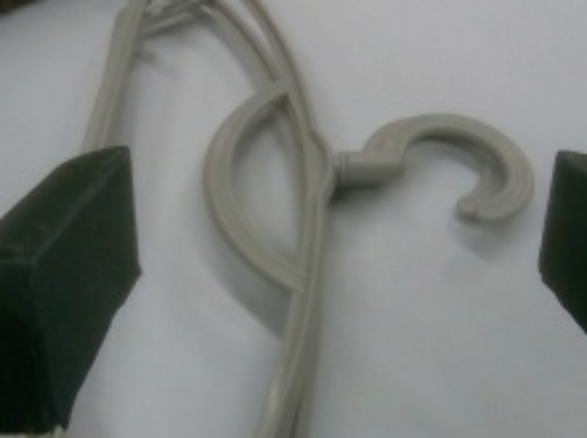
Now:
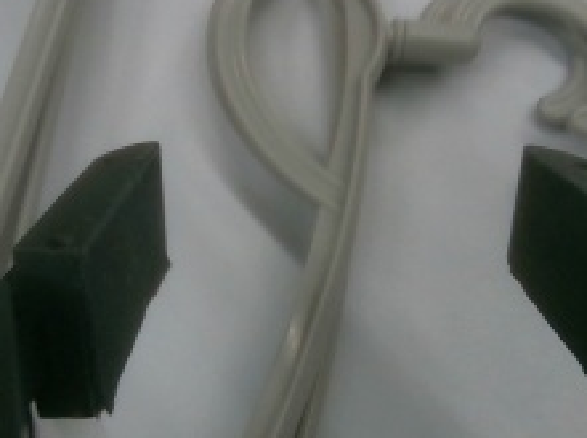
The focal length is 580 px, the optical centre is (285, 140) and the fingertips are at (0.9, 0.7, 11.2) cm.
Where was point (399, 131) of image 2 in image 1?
[353, 235]
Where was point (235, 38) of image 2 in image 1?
[223, 177]
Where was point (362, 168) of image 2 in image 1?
[323, 263]
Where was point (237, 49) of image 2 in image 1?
[225, 185]
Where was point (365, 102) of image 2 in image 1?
[320, 211]
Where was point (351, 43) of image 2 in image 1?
[309, 172]
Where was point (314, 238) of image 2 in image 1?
[289, 317]
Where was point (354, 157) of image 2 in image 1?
[317, 256]
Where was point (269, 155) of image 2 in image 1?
[251, 258]
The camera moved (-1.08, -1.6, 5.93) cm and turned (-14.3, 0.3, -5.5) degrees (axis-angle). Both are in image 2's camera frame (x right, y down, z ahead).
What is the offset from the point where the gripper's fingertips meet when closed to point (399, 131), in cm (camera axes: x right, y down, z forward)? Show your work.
Same point in image 1: (353, 235)
Lens distortion: small
Without the rotation = (353, 235) rotated by (14.3, -0.3, 5.5) degrees = (347, 95)
Disparity in x = 347 - 399 = -52 px
Pixels from centre = 347 - 285 = 62 px
Depth = (focal length · move right - pixels from centre · move ahead) / disparity = (580 · (-1.08) - 62 · 5.93) / (-52) = (-626.4 - 367.66) / (-52) = -994.06 / (-52) = 19.1 cm
Right of the camera = (x - centre x) · depth / focal length = (399 - 285) · 19.1 / 580 = 3.8 cm
Down from the camera = (y - centre y) · depth / focal length = (131 - 140) · 19.1 / 580 = -0.3 cm
From the fingertips = (right, down, depth) - fingertips = (3.8, -0.3, 19.1) - (0.9, 0.7, 11.2) = (2.9, -1.0, 7.9) cm
Between the fingers? no
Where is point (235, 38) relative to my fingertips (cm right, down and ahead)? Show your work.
Same point in image 1: (223, 177)
Lens distortion: small
Without the rotation = (223, 177) rotated by (14.3, -0.3, 5.5) degrees = (223, 25)
Disparity in y = 25 - 38 = -13 px
Pixels from centre = 25 - 140 = -115 px
Depth = (focal length · move down - pixels from centre · move ahead) / disparity = (580 · (-1.6) - (-115) · 5.93) / (-13) = (-928 - (-681.95)) / (-13) = -246.05 / (-13) = 18.9 cm
Right of the camera = (x - centre x) · depth / focal length = (235 - 285) · 18.9 / 580 = -1.6 cm
Down from the camera = (y - centre y) · depth / focal length = (38 - 140) · 18.9 / 580 = -3.3 cm
From the fingertips = (right, down, depth) - fingertips = (-1.6, -3.3, 18.9) - (0.9, 0.7, 11.2) = (-2.5, -4.0, 7.7) cm
Between the fingers? no
